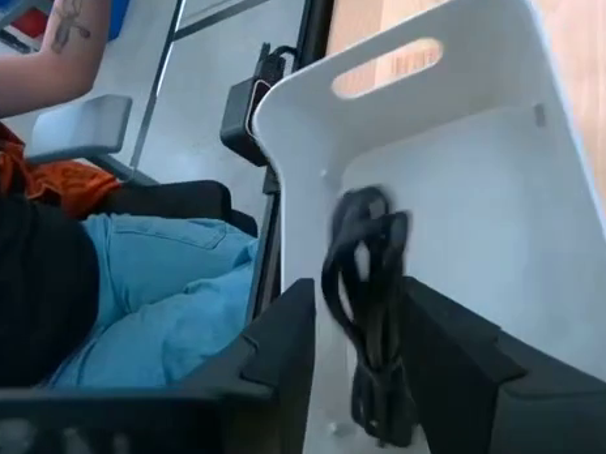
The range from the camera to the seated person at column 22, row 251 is 60 cm.
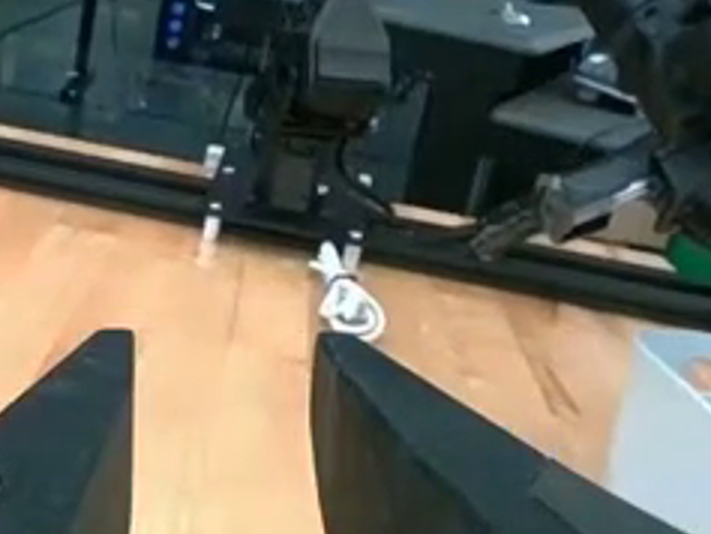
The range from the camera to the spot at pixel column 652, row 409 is 49 cm.
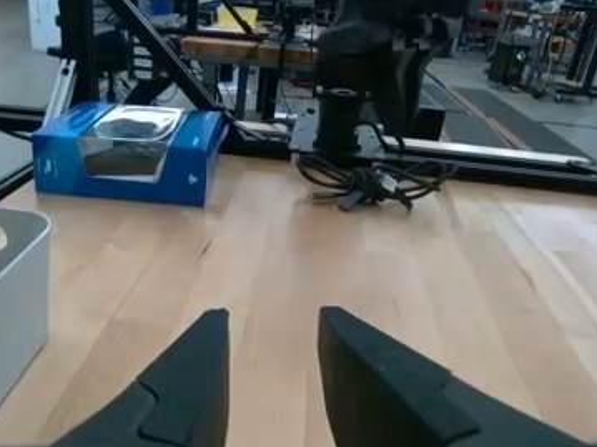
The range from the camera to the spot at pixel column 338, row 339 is 9 cm.
